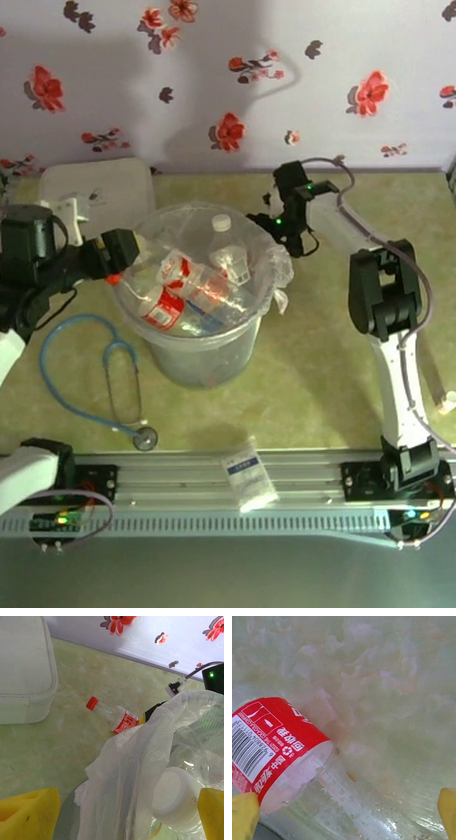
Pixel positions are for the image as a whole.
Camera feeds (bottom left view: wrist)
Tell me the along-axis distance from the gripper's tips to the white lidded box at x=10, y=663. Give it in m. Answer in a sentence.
Moving straight along its axis, the tool tip reaches the level of the white lidded box at x=10, y=663 after 0.24 metres.
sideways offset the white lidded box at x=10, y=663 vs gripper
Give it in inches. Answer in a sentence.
In the left-right direction, the white lidded box at x=10, y=663 is displaced from the claw by 8 inches to the left.
